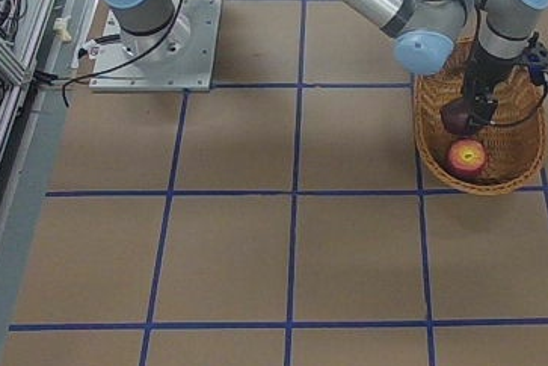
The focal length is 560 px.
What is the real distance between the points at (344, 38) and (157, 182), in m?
0.494
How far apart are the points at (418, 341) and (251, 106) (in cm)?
55.5
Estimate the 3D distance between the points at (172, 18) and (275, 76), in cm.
23.7
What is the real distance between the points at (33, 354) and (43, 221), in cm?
23.2
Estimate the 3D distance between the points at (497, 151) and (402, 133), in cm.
18.8
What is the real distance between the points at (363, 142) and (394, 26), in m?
0.386
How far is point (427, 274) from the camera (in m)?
0.982
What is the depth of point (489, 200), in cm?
104.9
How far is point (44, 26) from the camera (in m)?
2.122
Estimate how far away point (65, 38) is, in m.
2.242
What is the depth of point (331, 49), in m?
1.225
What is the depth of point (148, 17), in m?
1.087
